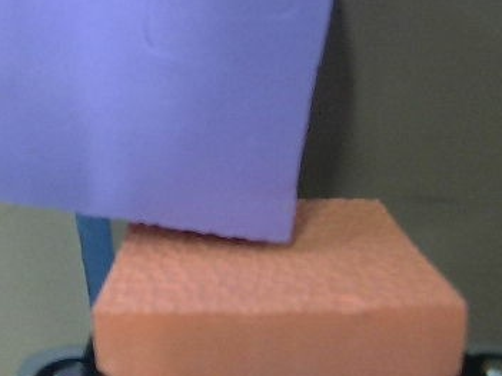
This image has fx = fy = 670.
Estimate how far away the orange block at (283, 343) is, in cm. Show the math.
Real size ~ 5.8 cm
Opposite edges: (96, 343), (464, 343)
Size in the image = 464 - 96 = 368 px
Distance = focal length * real size / size in the image = 670 * 5.8 / 368 = 10.6 cm
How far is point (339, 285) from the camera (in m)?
0.113
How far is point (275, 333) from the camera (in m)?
0.106
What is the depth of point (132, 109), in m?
0.118
